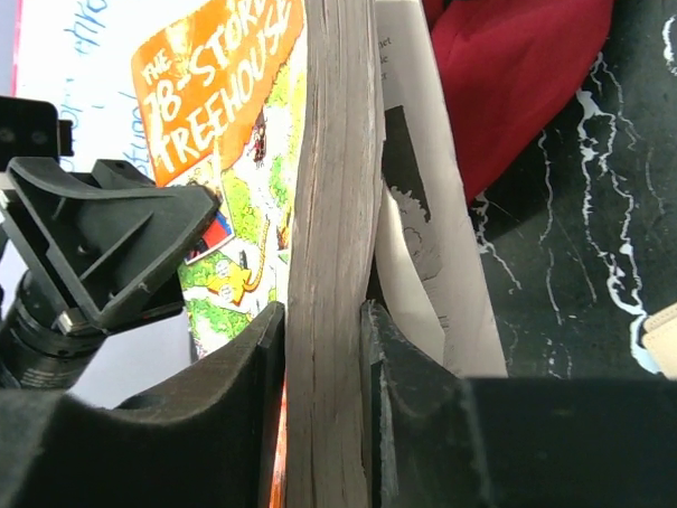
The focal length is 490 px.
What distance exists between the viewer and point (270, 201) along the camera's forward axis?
0.186 metres

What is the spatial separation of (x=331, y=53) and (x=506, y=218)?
0.903 feet

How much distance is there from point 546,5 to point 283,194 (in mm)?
227

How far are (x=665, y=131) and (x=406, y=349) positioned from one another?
0.279m

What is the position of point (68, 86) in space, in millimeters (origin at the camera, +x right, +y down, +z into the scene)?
(-391, -242, 708)

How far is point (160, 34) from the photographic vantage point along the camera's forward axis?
212mm

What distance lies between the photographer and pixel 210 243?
0.219 metres

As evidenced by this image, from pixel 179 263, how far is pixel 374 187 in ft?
0.417

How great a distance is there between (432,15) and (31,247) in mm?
259

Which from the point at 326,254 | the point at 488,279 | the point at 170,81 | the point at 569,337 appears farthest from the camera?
the point at 488,279

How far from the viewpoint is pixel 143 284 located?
8.83 inches

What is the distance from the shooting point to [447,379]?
0.279 feet

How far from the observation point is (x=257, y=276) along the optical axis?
20.4cm

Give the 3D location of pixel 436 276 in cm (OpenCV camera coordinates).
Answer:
(3.2, 0.8, 15.8)

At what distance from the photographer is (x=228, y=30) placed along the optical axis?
0.192 meters

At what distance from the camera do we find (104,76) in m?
0.700

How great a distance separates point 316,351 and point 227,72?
126 millimetres

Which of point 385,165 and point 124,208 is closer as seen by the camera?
point 385,165

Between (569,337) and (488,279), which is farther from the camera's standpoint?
(488,279)

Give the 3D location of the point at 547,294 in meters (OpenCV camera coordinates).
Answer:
(0.150, 0.029, 0.344)

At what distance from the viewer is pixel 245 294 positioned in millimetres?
209

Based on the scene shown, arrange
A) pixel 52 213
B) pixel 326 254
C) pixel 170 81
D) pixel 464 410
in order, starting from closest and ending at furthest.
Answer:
pixel 464 410 < pixel 326 254 < pixel 170 81 < pixel 52 213
